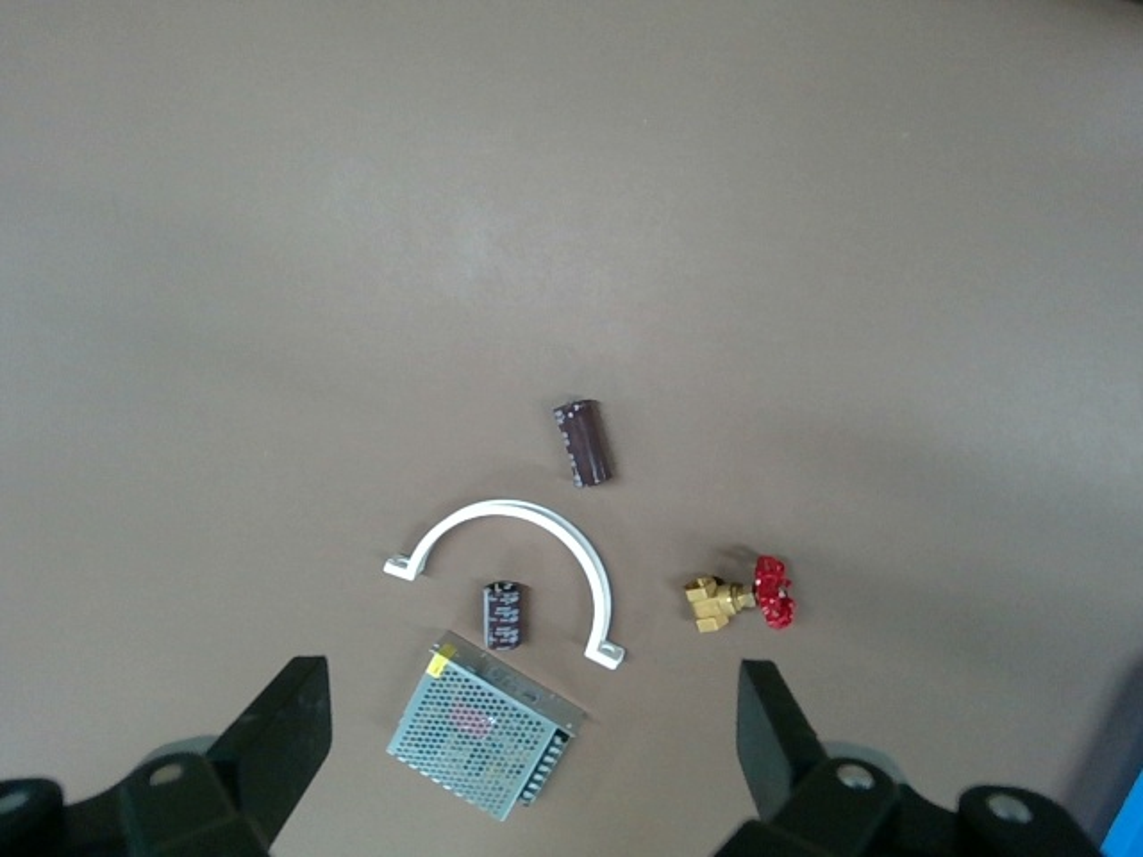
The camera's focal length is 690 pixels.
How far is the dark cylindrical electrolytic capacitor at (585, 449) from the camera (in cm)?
51.1
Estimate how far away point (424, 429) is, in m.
0.553
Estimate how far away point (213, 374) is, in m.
0.581
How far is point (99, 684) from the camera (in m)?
0.642
